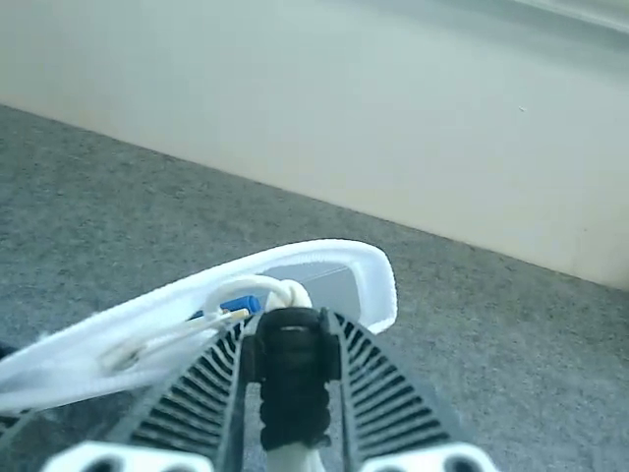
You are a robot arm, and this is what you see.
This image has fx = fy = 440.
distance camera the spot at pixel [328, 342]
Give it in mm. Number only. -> 118
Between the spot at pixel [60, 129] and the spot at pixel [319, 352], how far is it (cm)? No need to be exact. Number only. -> 48
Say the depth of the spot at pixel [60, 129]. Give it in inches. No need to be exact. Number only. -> 19
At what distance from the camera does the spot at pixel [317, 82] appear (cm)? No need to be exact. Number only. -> 43
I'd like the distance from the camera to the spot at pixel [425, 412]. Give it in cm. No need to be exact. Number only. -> 9
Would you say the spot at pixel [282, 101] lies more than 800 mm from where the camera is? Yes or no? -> No
